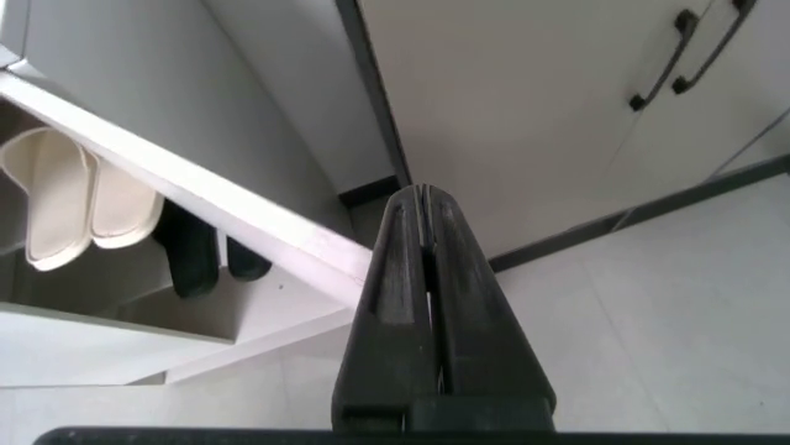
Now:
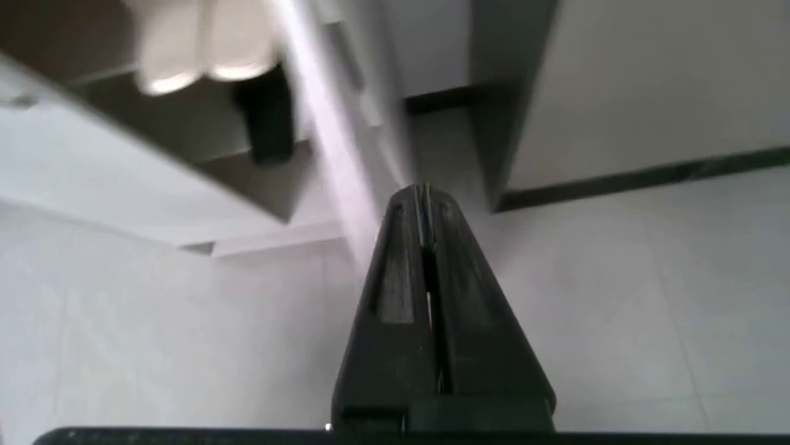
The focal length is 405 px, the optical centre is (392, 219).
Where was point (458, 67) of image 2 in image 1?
[383, 160]
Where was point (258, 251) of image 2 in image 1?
[213, 371]
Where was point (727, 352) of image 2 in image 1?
[694, 398]
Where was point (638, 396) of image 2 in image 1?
out of view
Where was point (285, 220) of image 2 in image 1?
[232, 340]
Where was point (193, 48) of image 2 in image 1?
[80, 221]
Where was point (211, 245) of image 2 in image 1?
[164, 374]
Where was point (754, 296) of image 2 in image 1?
[704, 334]
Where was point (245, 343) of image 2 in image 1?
out of view
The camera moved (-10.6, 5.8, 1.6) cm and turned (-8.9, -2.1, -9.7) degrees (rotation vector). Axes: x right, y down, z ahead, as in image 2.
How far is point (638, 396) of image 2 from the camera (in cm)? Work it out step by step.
Same point in image 1: out of view, so can't triangulate
Depth by eye ~ 79.8 cm
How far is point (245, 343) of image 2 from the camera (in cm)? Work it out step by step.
Same point in image 1: out of view, so can't triangulate
Depth by eye ~ 99.1 cm
